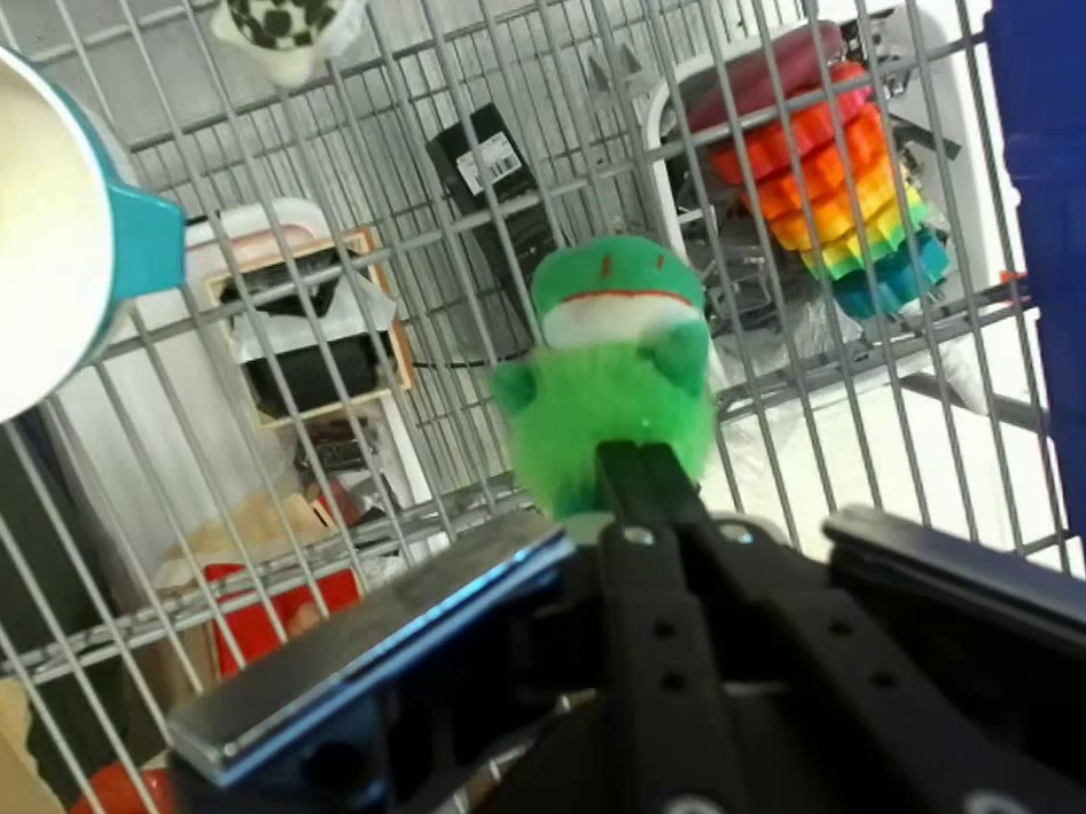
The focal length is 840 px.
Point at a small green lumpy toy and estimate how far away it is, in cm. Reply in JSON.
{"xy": [601, 388], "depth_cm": 16.7}
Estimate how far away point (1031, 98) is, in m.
0.298
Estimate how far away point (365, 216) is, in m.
0.916
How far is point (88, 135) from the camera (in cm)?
23.8
